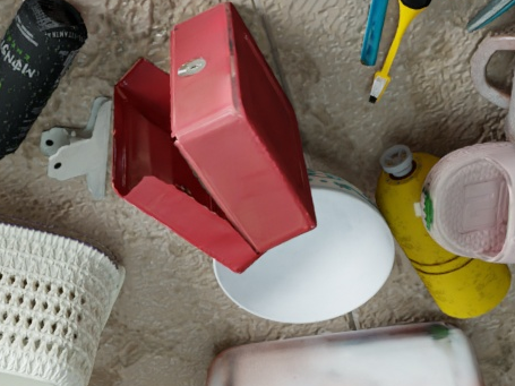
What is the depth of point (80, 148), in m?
0.821
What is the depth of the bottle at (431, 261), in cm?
85.6
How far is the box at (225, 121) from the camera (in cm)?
74.9
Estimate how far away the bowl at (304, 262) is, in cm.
85.4
